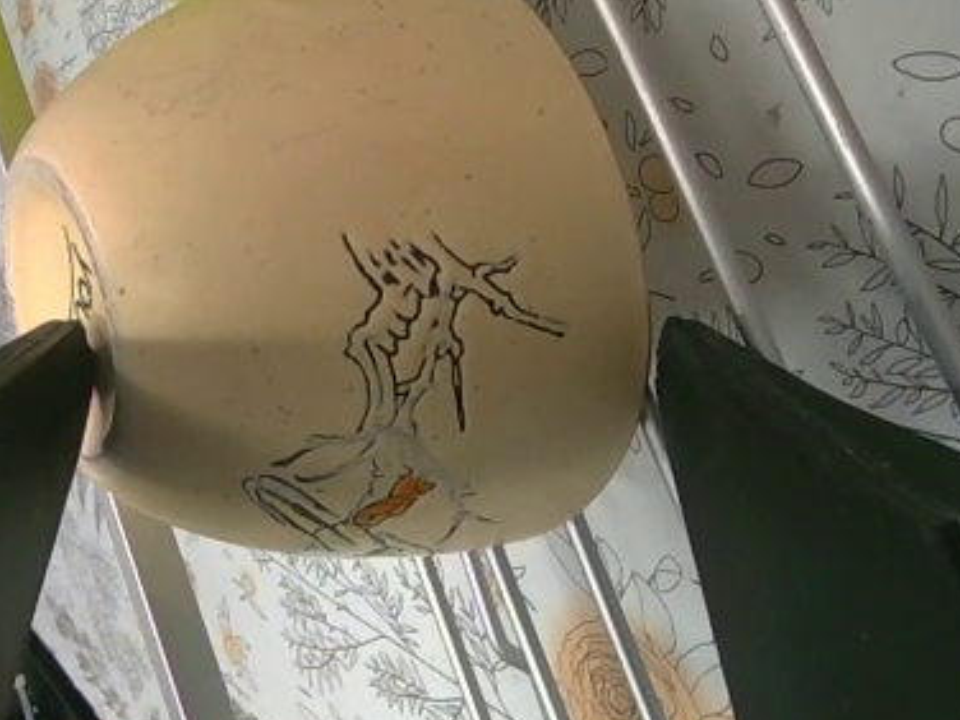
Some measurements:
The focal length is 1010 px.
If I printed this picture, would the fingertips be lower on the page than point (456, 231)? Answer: Yes.
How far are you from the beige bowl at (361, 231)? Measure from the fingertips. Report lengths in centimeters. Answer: Right now, the beige bowl at (361, 231) is 2.7 cm from the gripper tips.
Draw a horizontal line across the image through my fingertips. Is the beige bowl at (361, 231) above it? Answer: Yes.
